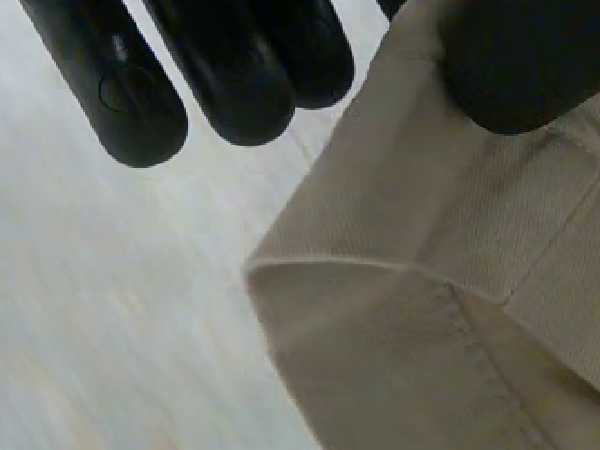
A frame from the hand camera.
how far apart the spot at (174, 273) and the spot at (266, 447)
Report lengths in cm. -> around 16.9 cm
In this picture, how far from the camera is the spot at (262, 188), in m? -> around 0.678 m
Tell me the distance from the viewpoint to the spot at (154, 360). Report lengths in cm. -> around 63.1 cm
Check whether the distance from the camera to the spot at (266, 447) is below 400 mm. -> no
